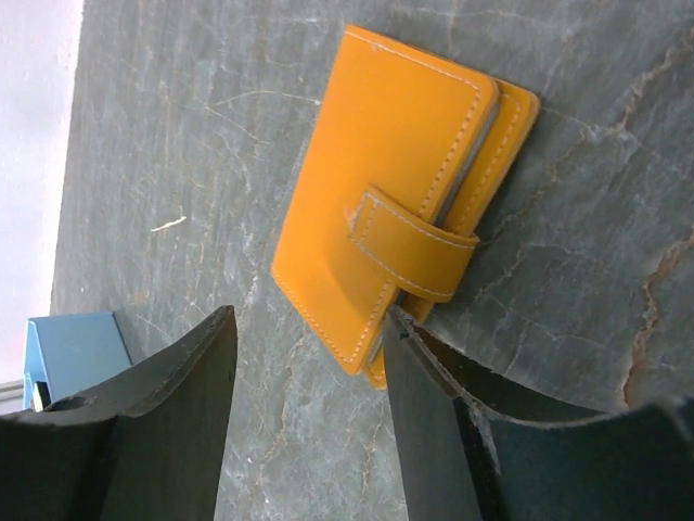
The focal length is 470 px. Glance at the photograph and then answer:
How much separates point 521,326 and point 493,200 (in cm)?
3.7

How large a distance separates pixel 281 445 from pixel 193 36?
24.3 centimetres

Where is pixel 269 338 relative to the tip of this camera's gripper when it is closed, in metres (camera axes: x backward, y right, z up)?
(-0.087, -0.027, -0.022)

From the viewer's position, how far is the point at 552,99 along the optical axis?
12.6 cm

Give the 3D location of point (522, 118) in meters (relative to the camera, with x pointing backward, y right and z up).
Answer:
(-0.120, 0.044, 0.035)

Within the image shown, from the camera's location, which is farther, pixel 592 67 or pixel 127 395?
pixel 592 67

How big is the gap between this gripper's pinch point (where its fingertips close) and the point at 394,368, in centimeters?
3.6

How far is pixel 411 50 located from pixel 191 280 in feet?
0.720

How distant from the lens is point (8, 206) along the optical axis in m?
0.609

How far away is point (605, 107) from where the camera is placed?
116 mm

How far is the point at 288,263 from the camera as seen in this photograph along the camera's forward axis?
190 millimetres

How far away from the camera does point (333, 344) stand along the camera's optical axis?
17.0 centimetres

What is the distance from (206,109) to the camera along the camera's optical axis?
0.890 feet

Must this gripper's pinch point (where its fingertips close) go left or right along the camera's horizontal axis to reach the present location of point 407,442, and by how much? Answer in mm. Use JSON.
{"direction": "right", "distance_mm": 26}

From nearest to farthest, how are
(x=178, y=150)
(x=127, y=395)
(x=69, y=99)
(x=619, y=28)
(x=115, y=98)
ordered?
1. (x=127, y=395)
2. (x=619, y=28)
3. (x=178, y=150)
4. (x=115, y=98)
5. (x=69, y=99)

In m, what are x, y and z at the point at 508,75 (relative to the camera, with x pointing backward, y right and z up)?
(-0.134, 0.045, 0.052)

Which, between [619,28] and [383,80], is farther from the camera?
[383,80]

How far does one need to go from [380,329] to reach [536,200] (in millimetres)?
60

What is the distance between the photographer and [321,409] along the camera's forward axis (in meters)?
0.208

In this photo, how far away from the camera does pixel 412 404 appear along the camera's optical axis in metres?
0.104

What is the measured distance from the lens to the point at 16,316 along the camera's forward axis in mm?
761

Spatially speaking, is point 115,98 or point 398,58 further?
point 115,98

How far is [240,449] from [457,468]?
226mm

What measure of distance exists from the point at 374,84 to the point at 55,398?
14.10 inches

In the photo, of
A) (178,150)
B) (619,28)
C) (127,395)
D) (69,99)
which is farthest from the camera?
(69,99)

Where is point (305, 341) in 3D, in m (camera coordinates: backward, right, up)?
(-0.214, -0.019, -0.037)

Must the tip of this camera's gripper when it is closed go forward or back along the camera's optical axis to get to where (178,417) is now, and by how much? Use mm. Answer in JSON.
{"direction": "back", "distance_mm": 69}
